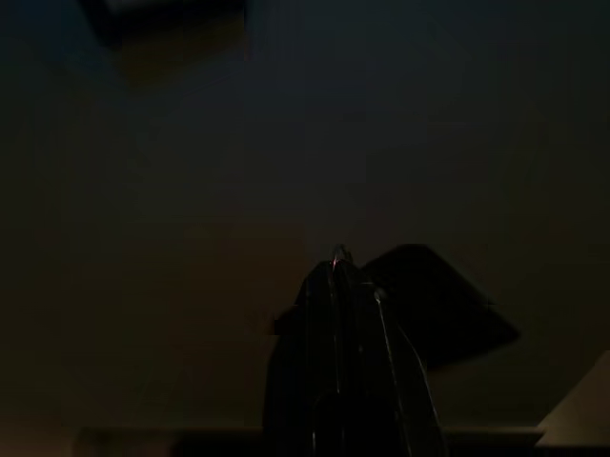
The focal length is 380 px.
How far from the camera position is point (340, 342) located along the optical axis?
0.078 metres

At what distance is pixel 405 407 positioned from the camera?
0.216 ft

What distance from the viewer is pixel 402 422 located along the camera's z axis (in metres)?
0.064
